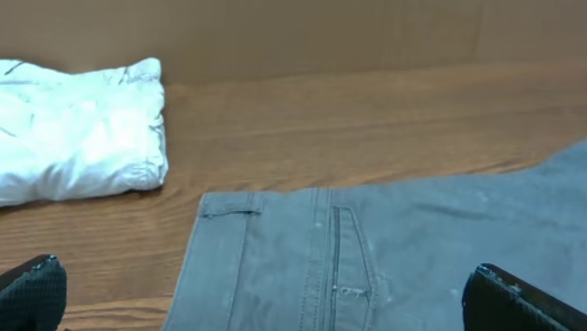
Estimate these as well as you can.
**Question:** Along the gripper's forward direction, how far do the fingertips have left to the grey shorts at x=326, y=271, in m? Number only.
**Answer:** 0.163

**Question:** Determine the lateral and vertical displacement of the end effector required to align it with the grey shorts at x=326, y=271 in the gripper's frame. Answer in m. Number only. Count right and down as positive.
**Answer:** [0.043, 0.158]

